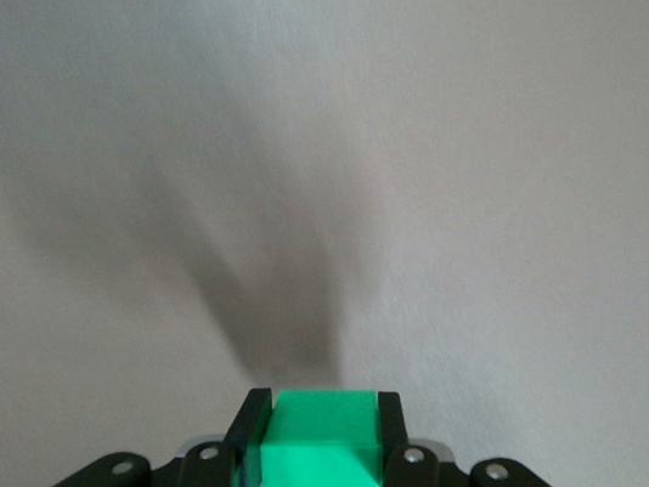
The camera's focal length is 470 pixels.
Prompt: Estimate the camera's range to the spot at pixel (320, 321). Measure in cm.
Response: 19.9 cm

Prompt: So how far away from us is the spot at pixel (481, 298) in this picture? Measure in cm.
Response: 19.7 cm

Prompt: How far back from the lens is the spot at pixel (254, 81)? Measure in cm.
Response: 18.1 cm

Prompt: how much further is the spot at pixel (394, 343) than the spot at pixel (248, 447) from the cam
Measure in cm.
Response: 7.6 cm

